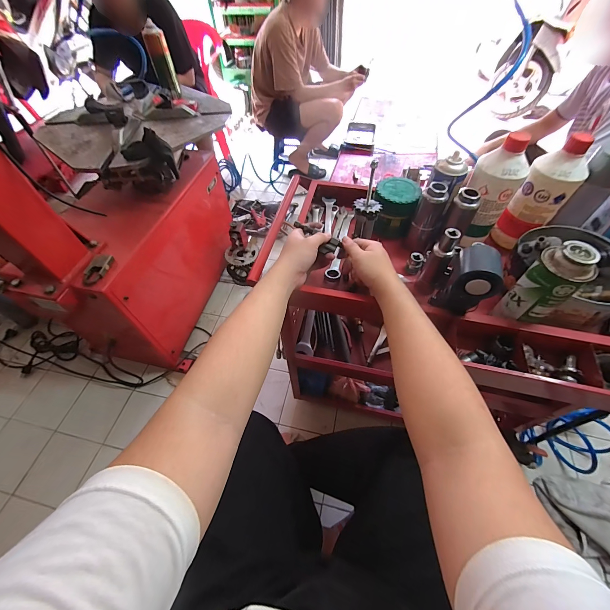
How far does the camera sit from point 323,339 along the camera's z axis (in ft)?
2.735

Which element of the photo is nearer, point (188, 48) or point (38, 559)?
point (38, 559)

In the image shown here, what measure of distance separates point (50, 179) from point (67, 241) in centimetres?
170.0

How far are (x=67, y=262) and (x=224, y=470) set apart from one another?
110.7 centimetres

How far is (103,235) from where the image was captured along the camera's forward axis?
3.139ft

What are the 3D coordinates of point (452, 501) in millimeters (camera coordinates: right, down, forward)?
(130, 173, 254)

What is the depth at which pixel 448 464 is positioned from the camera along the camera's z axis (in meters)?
0.279

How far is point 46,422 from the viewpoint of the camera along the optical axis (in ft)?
3.634

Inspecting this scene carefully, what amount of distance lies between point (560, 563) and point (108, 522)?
0.299 metres

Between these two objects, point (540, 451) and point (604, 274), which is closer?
point (604, 274)

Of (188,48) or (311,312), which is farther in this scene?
(188,48)

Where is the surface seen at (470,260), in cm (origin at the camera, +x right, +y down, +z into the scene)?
(24.1, -6.4, 41.9)

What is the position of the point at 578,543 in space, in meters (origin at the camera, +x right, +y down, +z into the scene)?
(0.780, 0.683, 0.830)

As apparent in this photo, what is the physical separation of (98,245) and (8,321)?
3.272 ft

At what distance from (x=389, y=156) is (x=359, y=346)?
163.6 centimetres

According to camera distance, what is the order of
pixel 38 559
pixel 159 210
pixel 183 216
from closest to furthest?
pixel 38 559
pixel 159 210
pixel 183 216

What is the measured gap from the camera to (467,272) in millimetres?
406

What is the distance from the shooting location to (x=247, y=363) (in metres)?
0.331

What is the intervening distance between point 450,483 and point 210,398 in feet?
0.789

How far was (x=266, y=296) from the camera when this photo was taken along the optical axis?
0.411m

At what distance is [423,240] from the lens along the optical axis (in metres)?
0.630

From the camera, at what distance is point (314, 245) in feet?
1.655

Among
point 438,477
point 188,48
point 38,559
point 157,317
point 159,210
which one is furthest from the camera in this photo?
point 188,48
